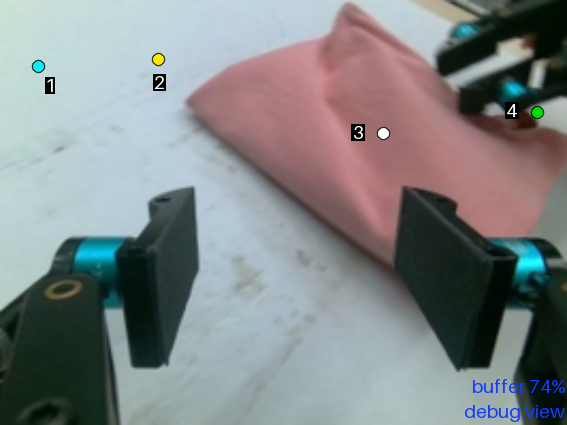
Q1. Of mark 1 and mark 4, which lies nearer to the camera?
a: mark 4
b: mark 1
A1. b

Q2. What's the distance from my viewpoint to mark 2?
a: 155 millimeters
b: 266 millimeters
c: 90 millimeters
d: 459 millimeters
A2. b

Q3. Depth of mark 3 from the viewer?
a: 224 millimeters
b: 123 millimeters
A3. a

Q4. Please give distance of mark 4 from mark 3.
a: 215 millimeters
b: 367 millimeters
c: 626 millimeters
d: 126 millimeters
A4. a

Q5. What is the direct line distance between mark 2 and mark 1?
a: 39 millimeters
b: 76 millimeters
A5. b

